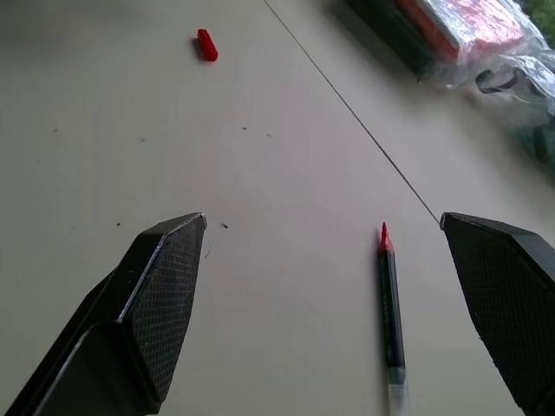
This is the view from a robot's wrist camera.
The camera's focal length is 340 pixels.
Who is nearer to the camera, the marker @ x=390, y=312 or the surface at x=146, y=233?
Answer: Looks like the surface at x=146, y=233.
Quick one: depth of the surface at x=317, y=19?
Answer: About 0.436 metres from the camera.
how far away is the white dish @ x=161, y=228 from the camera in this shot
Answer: This photo doesn't show any white dish.
